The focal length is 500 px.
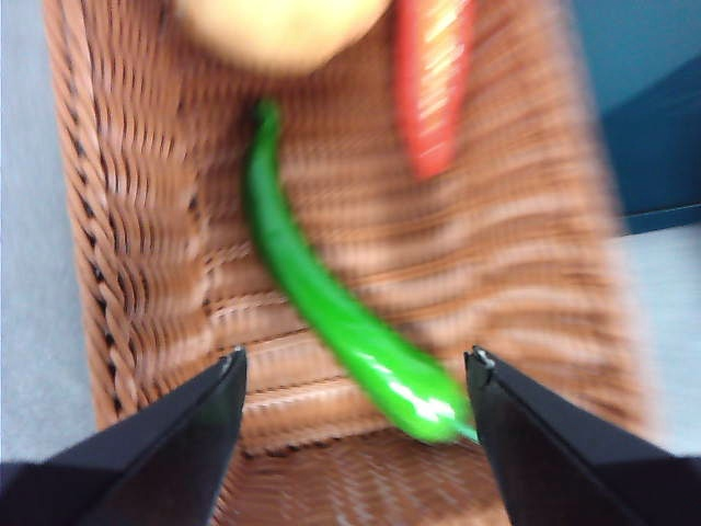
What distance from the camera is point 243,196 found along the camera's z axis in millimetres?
219

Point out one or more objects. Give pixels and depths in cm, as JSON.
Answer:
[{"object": "brown wicker basket", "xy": [133, 219], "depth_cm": 17.9}, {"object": "slim green pepper", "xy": [334, 308], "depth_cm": 19.8}]

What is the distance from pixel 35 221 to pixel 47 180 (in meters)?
0.019

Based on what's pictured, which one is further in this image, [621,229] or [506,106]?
[621,229]

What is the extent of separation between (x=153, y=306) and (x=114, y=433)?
0.102 m

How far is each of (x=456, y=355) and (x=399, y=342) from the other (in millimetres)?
49

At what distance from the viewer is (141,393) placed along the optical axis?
0.167 metres

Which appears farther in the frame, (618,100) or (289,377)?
(618,100)

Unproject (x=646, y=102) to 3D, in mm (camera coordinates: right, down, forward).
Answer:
(159, -89, 275)

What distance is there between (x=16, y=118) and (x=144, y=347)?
5.10 inches

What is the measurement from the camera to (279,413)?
217mm

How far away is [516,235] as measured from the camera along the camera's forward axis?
22.3 centimetres

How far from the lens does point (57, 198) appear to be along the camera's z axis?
21.9cm

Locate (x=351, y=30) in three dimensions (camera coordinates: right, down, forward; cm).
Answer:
(-0.3, -9.5, 20.4)

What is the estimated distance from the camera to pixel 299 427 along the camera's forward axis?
0.218 metres

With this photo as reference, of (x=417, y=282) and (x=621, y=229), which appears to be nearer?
(x=417, y=282)

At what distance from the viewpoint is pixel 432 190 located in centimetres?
24.3

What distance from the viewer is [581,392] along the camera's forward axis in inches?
8.10
